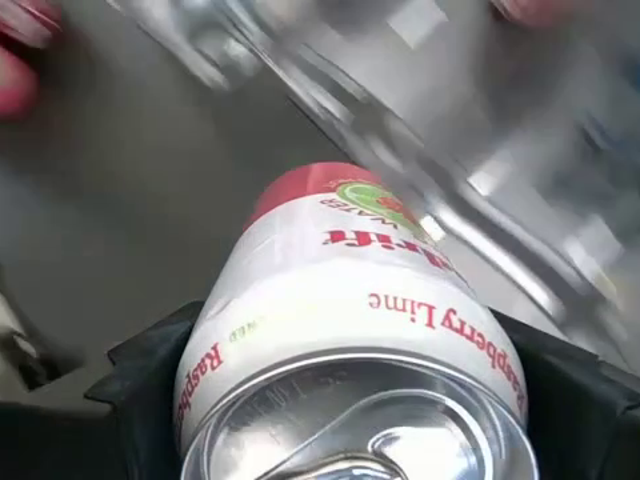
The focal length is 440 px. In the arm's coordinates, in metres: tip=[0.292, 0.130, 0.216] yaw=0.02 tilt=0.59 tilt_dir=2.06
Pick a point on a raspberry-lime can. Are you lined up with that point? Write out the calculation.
Raspberry-lime can: pixel (356, 332)
Going straight down, the gripper lands at: (340, 316)
Gap right in the image: about 0.011 m
Gap up in the image: about -0.001 m
Image right, in the arm's axes = (cos(yaw), sin(yaw)) = (cos(0.02), sin(0.02)) = (1.000, 0.020)
Image up, in the arm's axes = (-sin(yaw), cos(yaw)) = (-0.020, 1.000)
Move = gap right * image right + gap up * image up = 0.011 * (1.000, 0.020) + (-0.001) * (-0.020, 1.000) = (0.011, -0.001) m
Goal = tip + move = (0.292, 0.130) + (0.011, -0.001) = (0.303, 0.129) m
Distance to move = sqrt(0.011^2 + (-0.001)^2) = 0.011 m
Lined up (within 0.02 m)? 0.011 < 0.02, so yes
